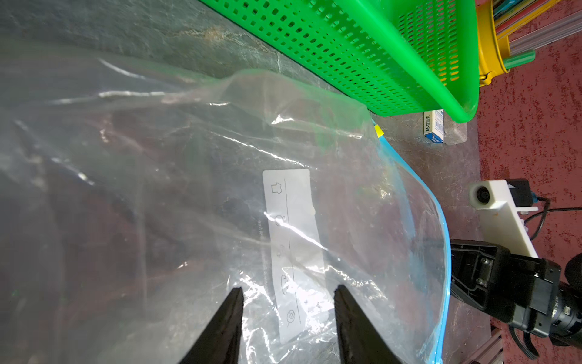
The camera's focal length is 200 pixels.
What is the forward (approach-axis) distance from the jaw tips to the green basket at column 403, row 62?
10.6 cm
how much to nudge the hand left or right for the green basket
8.3 cm to the right
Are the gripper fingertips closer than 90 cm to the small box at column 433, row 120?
yes
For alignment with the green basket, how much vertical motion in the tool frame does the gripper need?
9.3 cm up
